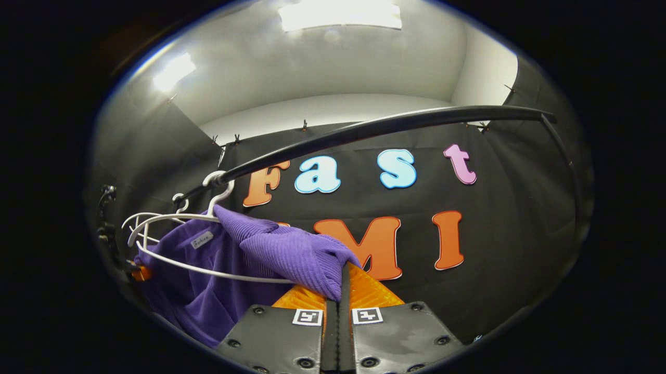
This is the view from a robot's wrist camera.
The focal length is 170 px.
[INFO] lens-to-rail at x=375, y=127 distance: 14 centimeters.
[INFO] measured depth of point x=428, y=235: 64 centimeters.
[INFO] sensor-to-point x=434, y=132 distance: 89 centimeters.
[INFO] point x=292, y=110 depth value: 174 centimeters.
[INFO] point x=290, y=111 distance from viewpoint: 173 centimeters.
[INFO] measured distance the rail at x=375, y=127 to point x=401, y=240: 65 centimeters.
